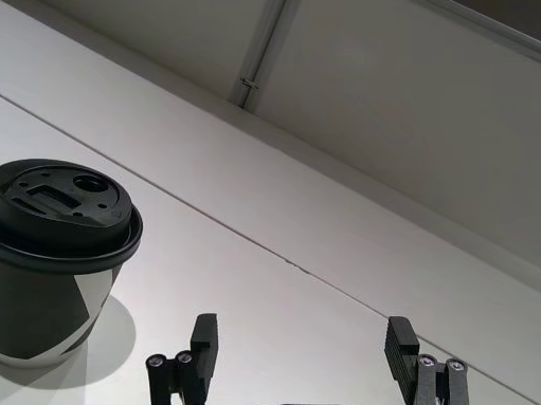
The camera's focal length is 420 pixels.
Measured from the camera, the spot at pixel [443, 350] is 0.477 meters away.
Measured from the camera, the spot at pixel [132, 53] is 0.943 meters away.
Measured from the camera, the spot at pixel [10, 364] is 0.238 meters away.
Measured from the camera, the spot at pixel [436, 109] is 0.884 meters away.
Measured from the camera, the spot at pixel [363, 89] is 0.903 meters away.
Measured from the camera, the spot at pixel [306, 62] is 0.909 meters away.
